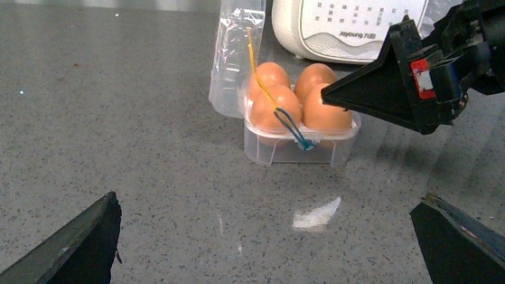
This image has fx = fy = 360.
does the egg at pixel (316, 74) fall within 0.11 metres of gripper tips
(1) No
(2) Yes
=> 1
